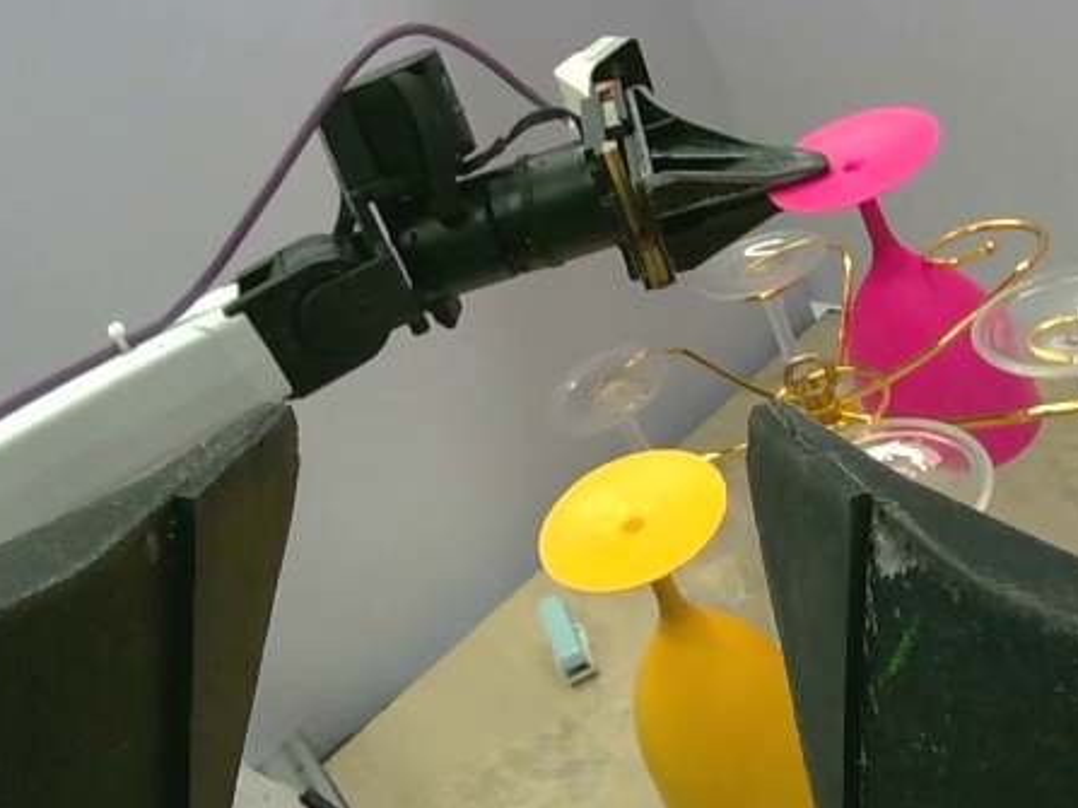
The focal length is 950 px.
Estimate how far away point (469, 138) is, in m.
0.457
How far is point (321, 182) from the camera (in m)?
0.846
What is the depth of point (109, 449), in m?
0.441
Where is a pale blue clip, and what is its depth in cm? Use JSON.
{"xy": [570, 645], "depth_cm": 77.3}
